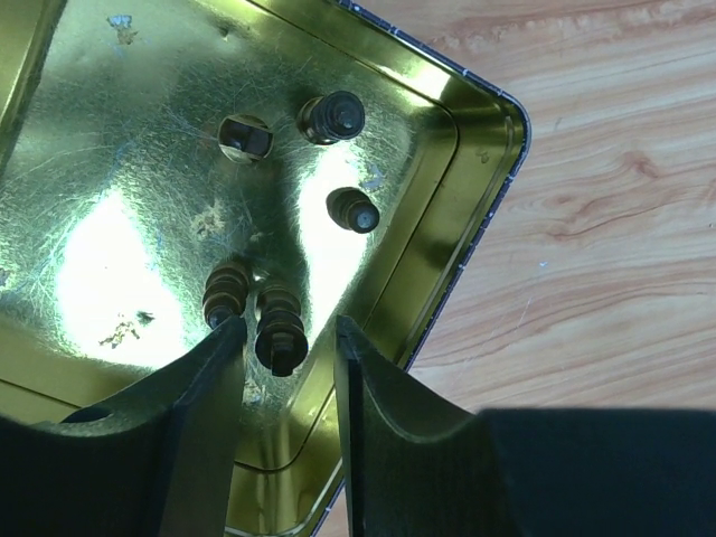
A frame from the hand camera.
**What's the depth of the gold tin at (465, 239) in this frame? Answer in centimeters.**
15.0

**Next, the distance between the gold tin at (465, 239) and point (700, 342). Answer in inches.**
6.5

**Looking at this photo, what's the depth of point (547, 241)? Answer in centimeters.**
21.4

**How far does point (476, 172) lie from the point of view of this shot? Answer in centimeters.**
16.5

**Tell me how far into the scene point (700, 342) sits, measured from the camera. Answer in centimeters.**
24.4

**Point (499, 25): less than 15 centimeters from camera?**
Nope.

